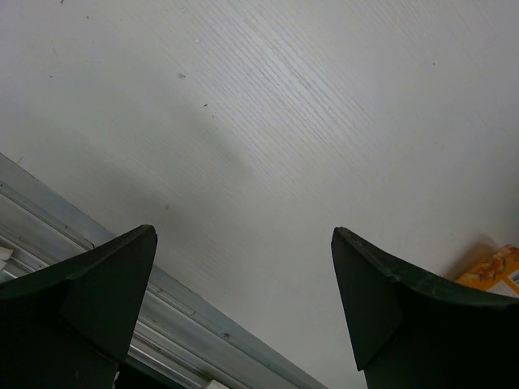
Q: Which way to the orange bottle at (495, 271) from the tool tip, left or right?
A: Right
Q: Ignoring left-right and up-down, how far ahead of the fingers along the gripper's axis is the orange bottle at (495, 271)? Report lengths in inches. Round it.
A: About 2 in
